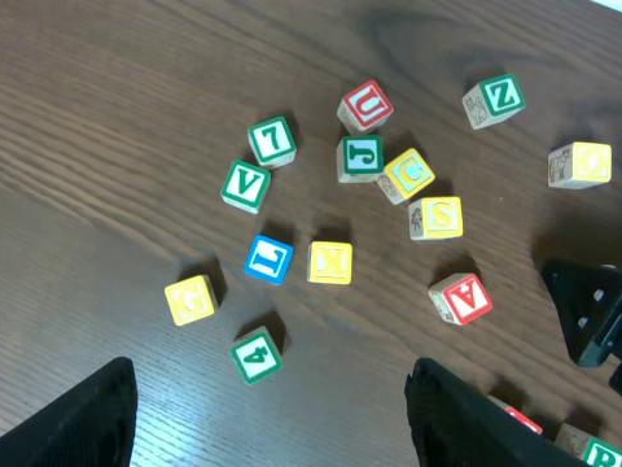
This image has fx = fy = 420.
1. Relative to the pale yellow cube located at (437, 225), which way is the pale-yellow-topped cube located at (331, 253) in the photo: right or left?
1. right
2. left
2
2. Is 0.4 metres forward too short, in the sense that the gripper's fingertips would stop short of the pale yellow cube located at (437, 225)?
1. No
2. Yes
1
